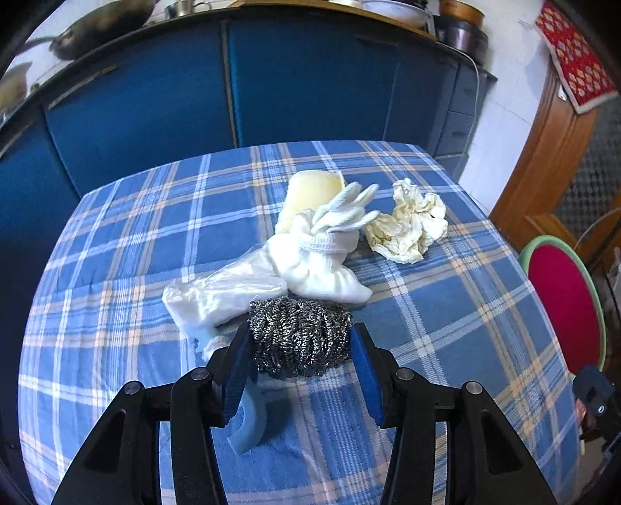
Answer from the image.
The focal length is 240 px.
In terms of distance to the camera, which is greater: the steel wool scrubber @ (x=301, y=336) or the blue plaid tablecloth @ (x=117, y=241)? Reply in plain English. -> Seen from the camera, of the steel wool scrubber @ (x=301, y=336) and the blue plaid tablecloth @ (x=117, y=241) the further one is the blue plaid tablecloth.
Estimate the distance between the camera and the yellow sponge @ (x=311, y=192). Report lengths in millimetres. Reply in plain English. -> The camera sees the yellow sponge @ (x=311, y=192) at a depth of 195mm.
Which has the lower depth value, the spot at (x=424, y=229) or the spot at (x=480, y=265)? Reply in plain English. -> Of the spot at (x=480, y=265) and the spot at (x=424, y=229), the one nearer the lens is the spot at (x=424, y=229).
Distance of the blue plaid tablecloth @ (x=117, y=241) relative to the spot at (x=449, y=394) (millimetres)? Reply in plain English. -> The distance of the spot at (x=449, y=394) from the blue plaid tablecloth @ (x=117, y=241) is about 288mm.
